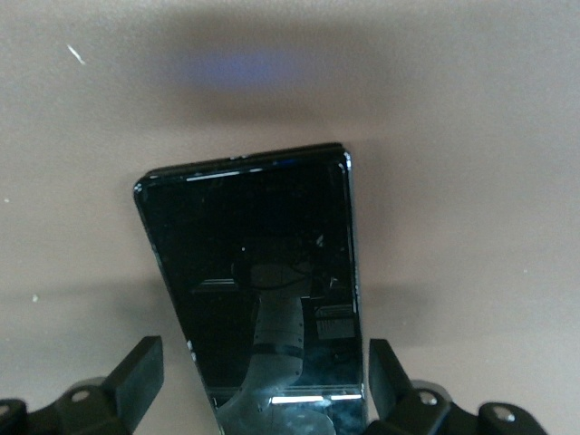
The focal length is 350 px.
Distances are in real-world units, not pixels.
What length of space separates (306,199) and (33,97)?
0.09 m

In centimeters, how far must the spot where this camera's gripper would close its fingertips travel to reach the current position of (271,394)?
2.0

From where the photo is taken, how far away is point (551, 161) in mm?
122

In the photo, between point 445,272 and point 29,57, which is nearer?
point 29,57

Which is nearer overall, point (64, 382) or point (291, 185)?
point (291, 185)

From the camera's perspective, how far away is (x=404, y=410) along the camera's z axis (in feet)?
0.32

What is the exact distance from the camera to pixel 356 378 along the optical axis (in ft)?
0.50

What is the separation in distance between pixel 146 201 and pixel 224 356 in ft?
0.24

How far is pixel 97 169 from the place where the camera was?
11.8 centimetres

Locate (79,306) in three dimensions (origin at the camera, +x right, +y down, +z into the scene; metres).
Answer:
(-0.089, 0.037, 0.145)

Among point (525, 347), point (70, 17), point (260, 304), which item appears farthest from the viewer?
point (525, 347)

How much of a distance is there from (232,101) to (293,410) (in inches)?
5.32

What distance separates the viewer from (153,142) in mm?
115

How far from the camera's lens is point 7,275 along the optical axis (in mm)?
136

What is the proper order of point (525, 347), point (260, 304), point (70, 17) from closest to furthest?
point (70, 17), point (260, 304), point (525, 347)

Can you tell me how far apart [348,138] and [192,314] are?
90 millimetres

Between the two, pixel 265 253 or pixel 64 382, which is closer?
pixel 265 253

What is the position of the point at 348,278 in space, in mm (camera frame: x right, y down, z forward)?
(21, 22, 131)

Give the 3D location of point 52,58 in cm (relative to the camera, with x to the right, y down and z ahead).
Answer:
(-7.1, -4.7, 10.2)

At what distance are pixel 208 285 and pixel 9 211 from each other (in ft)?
0.25

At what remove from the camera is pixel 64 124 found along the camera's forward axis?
111mm

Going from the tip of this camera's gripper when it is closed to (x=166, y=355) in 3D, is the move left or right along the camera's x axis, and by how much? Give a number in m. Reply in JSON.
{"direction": "left", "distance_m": 0.047}

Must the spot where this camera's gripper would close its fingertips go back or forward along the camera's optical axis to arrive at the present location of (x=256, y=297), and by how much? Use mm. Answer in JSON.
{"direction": "back", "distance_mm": 30}

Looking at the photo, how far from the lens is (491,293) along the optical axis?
14.8 centimetres

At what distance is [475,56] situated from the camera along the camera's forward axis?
0.11m

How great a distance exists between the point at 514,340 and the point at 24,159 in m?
0.21

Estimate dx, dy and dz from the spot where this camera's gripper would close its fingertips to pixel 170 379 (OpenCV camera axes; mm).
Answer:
(-47, 17, 2)
